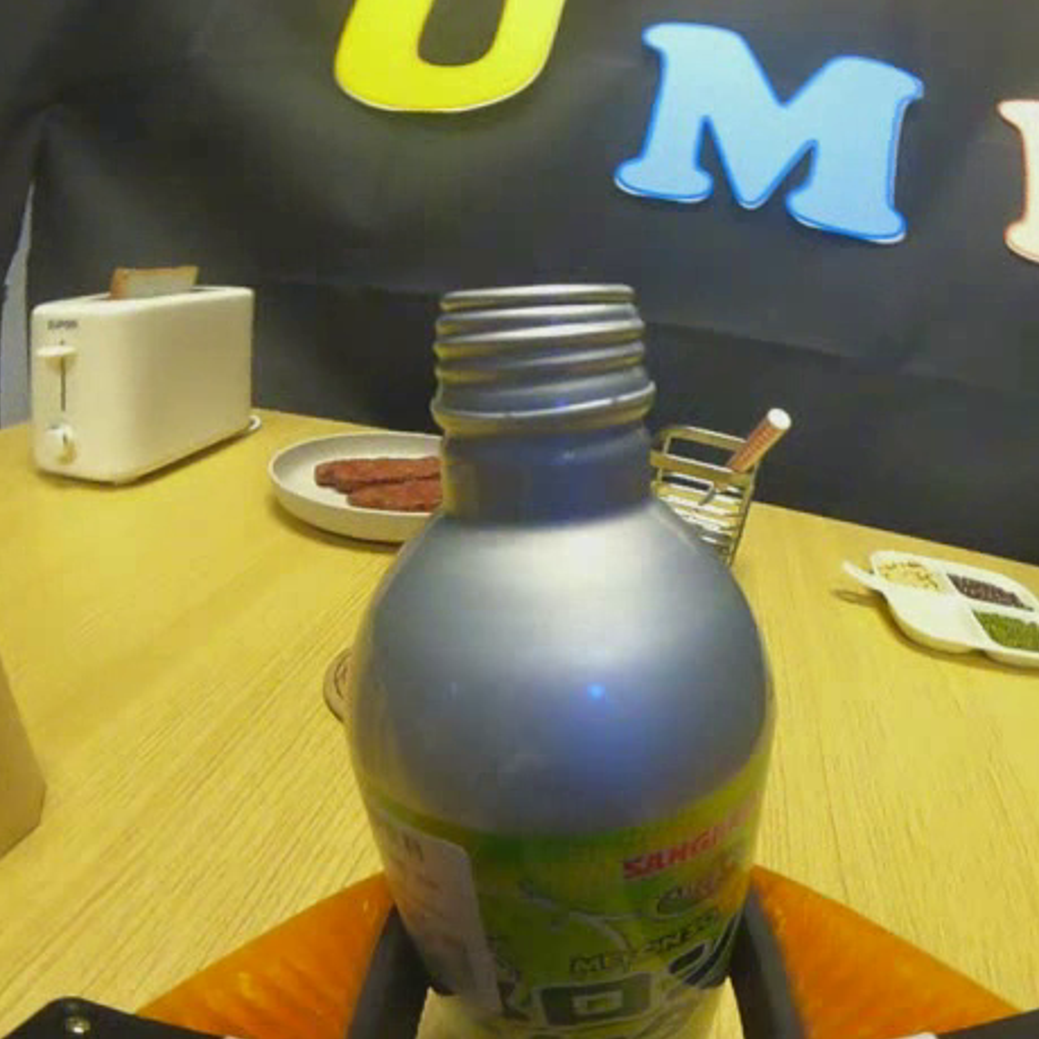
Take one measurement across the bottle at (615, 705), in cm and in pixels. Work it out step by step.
Real size ≈ 5.5 cm
Opposite edges: (351, 705), (771, 705)
Size in the image = 771 - 351 = 420 px
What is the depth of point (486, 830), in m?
0.085
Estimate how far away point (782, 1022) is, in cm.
8.7
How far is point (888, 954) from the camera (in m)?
0.101
